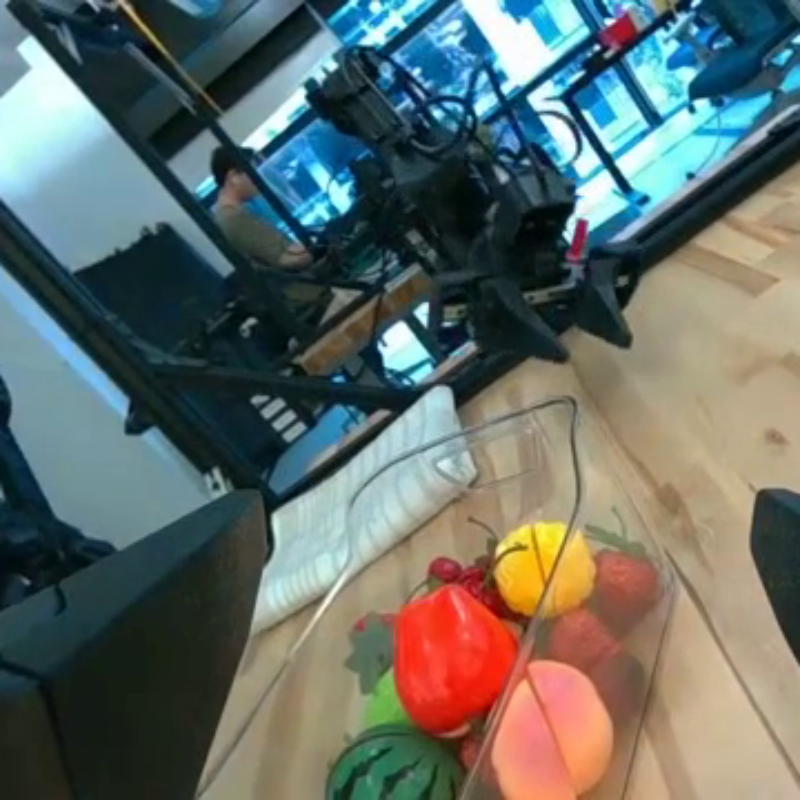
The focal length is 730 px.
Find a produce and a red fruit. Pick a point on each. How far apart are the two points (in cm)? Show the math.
Produce: at (456, 647), depth ≈ 30.5 cm
Red fruit: at (581, 636), depth ≈ 33.3 cm
Offset in the image plane ≈ 5.7 cm
Depth offset = 33.3 − 30.5 = 2.8 cm
Straight-line distance = √(offset in the image plane² + depth offset²) = √(5.7² + 2.8²) = 6.4 cm
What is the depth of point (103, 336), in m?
0.734
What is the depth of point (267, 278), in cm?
212.2
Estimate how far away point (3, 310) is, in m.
3.700
